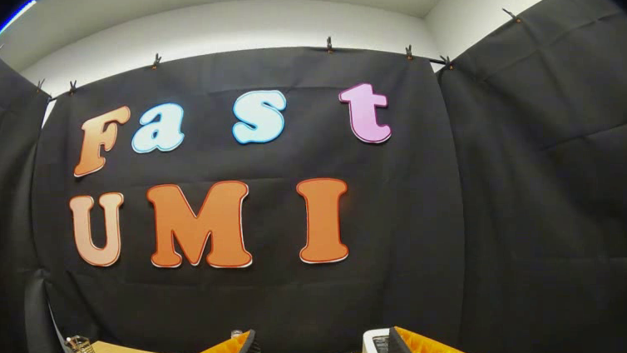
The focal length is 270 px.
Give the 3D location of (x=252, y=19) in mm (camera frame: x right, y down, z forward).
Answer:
(-355, -1071, 1293)

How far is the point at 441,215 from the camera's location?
1006 mm

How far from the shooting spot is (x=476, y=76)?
109.8cm

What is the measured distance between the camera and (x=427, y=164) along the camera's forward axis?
108.4 centimetres

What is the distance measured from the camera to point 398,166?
1.056 meters

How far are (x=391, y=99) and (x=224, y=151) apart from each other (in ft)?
2.591

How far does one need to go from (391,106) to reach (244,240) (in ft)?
2.967

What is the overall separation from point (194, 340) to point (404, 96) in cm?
148.3

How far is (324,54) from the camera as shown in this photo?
122.3 centimetres

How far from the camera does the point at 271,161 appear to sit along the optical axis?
983 millimetres

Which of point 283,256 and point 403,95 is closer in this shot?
point 283,256

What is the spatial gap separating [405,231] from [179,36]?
1.613 m

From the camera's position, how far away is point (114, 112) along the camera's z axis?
976mm

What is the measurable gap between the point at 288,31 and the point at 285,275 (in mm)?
1386

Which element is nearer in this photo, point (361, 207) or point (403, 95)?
point (361, 207)

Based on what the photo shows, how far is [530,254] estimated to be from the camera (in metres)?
0.682

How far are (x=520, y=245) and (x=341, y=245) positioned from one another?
691mm

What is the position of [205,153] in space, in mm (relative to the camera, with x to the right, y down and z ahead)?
(-408, -110, 962)

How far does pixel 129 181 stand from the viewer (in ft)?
2.899

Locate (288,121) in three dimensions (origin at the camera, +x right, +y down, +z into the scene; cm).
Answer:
(-9.8, -25.1, 105.4)
